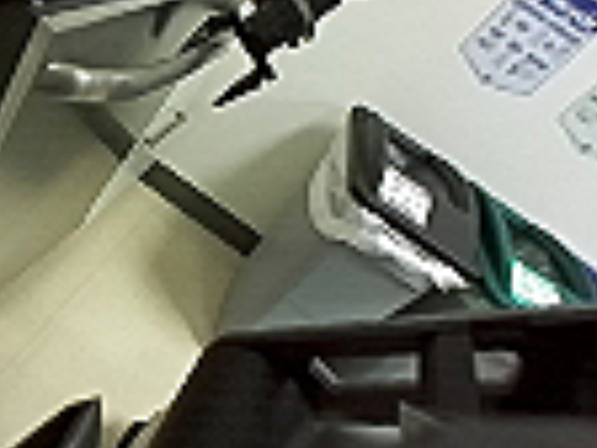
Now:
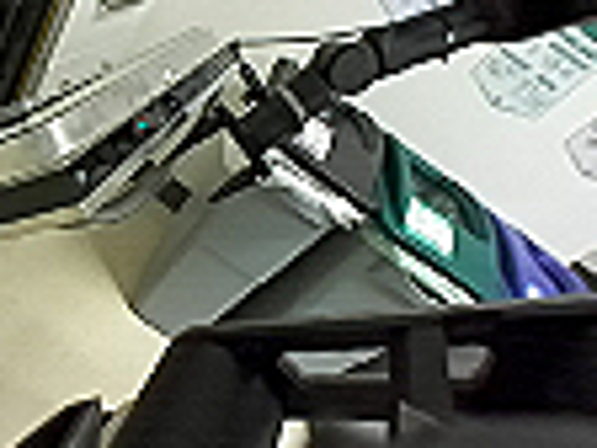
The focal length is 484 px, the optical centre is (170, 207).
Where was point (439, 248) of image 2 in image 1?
hidden
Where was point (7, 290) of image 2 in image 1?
[93, 344]
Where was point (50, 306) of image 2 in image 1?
[133, 359]
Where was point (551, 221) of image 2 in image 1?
out of view
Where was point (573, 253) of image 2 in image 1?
out of view
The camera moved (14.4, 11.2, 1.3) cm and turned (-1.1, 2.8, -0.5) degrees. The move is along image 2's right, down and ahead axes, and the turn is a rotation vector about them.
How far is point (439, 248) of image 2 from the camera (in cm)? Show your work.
Match in image 1: hidden, so can't triangulate
Estimated depth ≈ 89.7 cm
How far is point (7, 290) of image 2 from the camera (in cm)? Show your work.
Match in image 1: (93, 344)
Lens distortion: small
Corrected for the turn = (93, 344) rotated by (1.1, -2.8, 0.5) degrees = (68, 334)
Disparity in x = 68 − 7 = 61 px
Pixels from centre = 68 − 170 = -102 px
Depth = (focal length × move right − pixels from centre × move ahead) ÷ disparity = (484 × 14.4 − (-102) × 1.3) ÷ 61 = (6969.6 − (-132.6)) ÷ 61 = 7102.2 ÷ 61 = 116.4 cm
